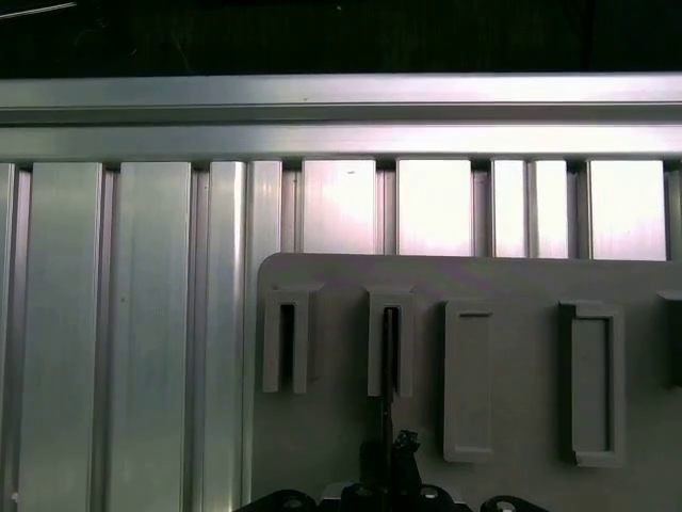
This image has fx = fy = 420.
### Can you tell how far the spot at pixel (310, 280) is from the camera, in centimeters?
16.9 cm

### Can you tell how far the spot at pixel (78, 365) is from the camera, in centimeters?
17.5 cm

### Can you tell how far the spot at pixel (243, 52) is from the camera, in centimeters?
96.6 cm

### Can you tell how far the spot at pixel (321, 483) is from the camera, in centimeters?
16.8 cm

